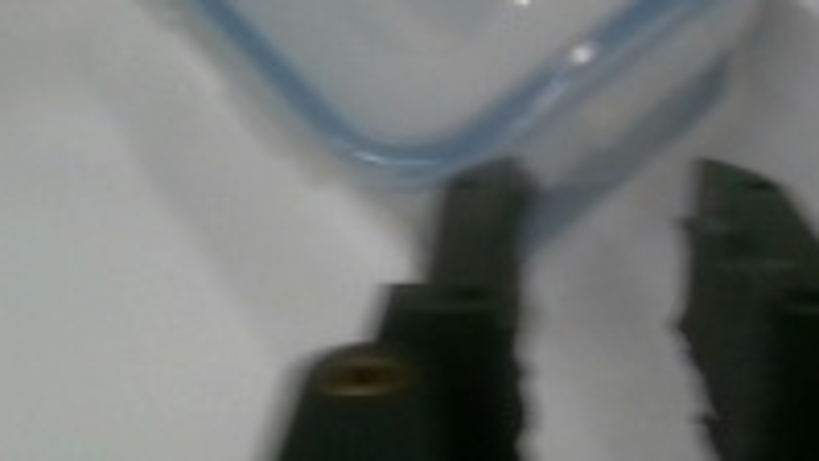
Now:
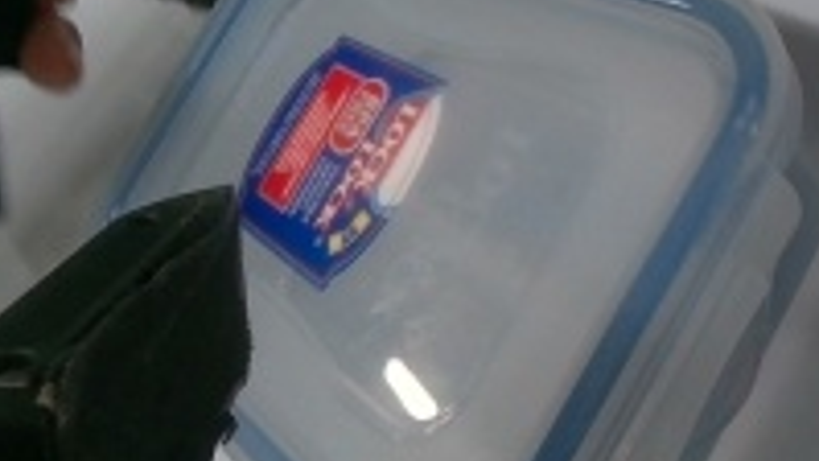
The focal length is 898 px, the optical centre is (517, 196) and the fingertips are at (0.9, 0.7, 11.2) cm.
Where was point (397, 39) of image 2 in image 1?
out of view
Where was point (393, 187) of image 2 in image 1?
out of view
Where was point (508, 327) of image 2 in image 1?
[514, 6]
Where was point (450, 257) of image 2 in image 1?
out of view
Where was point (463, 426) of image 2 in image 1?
[453, 59]
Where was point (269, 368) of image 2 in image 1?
out of view
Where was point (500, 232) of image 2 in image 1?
out of view
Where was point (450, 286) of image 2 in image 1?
out of view
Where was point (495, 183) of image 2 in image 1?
out of view
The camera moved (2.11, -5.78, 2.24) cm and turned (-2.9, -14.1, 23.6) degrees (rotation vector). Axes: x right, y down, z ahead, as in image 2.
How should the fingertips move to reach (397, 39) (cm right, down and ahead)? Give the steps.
In image 1: out of view, so can't triangulate
Estimated depth ≈ 14.7 cm
Right of the camera = (x - centre x) * depth / focal length = (397 - 517) * 14.7 / 898 = -2.0 cm
Down from the camera = (y - centre y) * depth / focal length = (39 - 196) * 14.7 / 898 = -2.6 cm
Offset = (right, down, depth) - fingertips = (-2.0, -2.6, 14.7) - (0.9, 0.7, 11.2) = (-2.9, -3.3, 3.5) cm
If I closed now, would that point be between the fingertips? no
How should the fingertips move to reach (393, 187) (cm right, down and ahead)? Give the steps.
In image 1: out of view, so can't triangulate
Estimated depth ≈ 13.3 cm
Right of the camera = (x - centre x) * depth / focal length = (393 - 517) * 13.3 / 898 = -1.8 cm
Down from the camera = (y - centre y) * depth / focal length = (187 - 196) * 13.3 / 898 = -0.1 cm
Offset = (right, down, depth) - fingertips = (-1.8, -0.1, 13.3) - (0.9, 0.7, 11.2) = (-2.7, -0.8, 2.1) cm
If I closed now, would that point be between the fingertips? no
